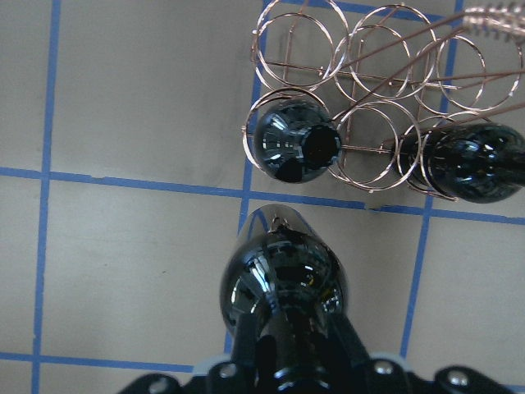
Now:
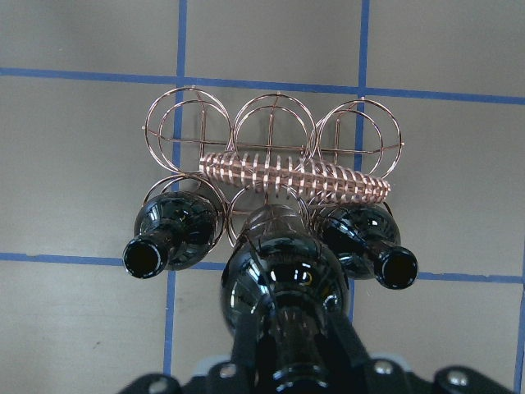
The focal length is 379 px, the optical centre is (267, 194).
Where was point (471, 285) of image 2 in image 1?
out of view
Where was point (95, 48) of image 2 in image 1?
out of view
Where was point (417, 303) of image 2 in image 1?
[488, 246]
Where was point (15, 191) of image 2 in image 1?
[81, 106]
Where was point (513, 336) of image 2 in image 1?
out of view
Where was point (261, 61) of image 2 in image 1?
out of view
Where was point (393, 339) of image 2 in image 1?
[461, 280]
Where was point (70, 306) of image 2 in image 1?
[136, 232]
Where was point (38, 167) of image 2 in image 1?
[108, 81]
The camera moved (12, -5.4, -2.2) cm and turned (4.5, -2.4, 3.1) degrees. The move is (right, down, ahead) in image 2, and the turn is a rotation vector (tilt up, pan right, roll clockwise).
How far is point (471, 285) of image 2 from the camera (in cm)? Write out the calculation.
In image 1: out of view, so can't triangulate
Estimated depth ≈ 50.9 cm
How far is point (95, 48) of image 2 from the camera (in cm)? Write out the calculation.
In image 1: out of view, so can't triangulate
Estimated depth ≈ 48.6 cm
